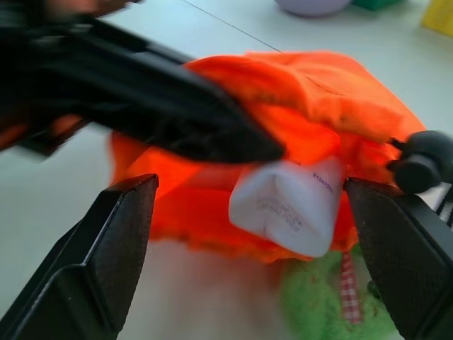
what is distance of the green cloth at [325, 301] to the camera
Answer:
13.8 cm
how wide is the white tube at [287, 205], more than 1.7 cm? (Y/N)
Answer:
Y
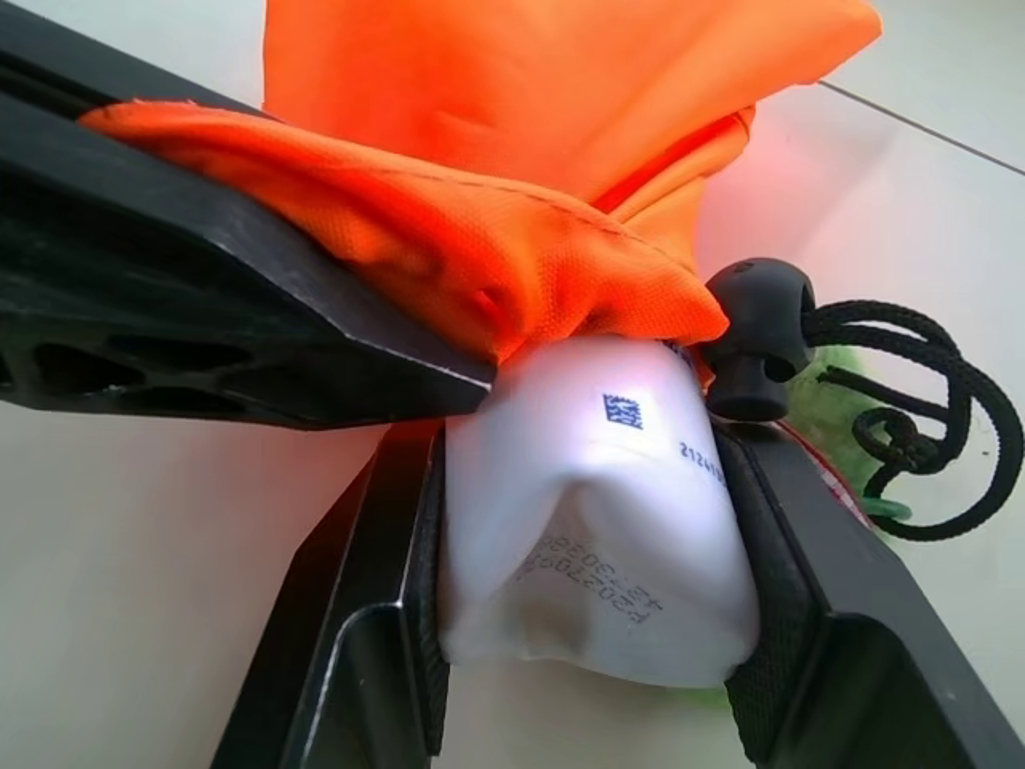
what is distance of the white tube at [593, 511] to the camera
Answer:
6.2 cm
